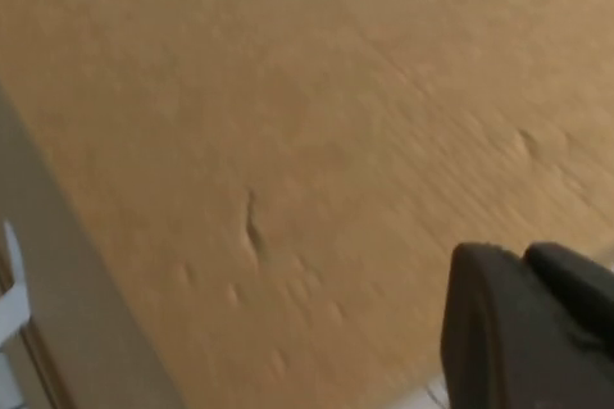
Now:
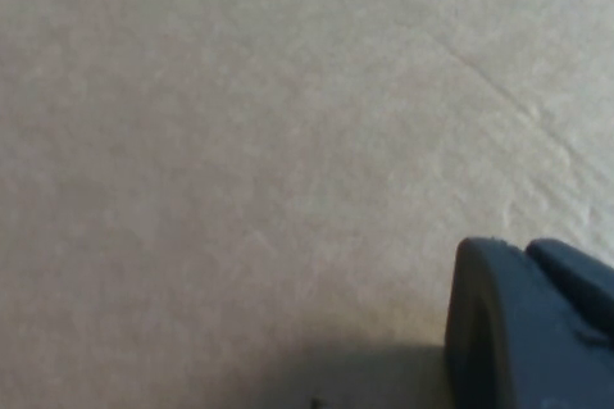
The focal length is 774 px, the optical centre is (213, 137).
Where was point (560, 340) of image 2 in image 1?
on the gripper
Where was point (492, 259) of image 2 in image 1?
on the gripper
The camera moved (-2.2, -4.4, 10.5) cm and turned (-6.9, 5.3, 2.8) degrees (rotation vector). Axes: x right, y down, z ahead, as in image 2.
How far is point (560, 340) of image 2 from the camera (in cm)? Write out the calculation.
In image 1: it moves with the camera, so can't triangulate
Depth by eye ≈ 8.5 cm
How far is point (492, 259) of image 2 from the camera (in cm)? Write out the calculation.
In image 1: it moves with the camera, so can't triangulate
Depth by eye ≈ 10.5 cm
